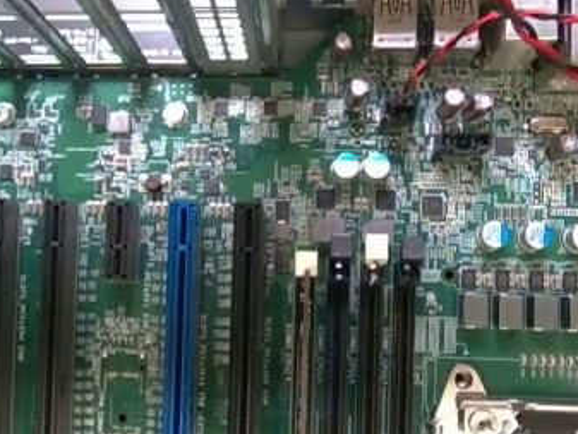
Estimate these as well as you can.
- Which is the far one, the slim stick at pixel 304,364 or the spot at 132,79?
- the spot at 132,79
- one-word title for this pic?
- Motherboard
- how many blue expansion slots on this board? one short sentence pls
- There is one blue slot.
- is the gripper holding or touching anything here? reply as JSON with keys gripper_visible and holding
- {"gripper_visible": false, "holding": null}
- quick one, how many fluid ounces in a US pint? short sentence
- A US pint is 16 US fluid ounces.
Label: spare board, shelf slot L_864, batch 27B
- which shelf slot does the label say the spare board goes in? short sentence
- The spare board goes in shelf slot L_864.
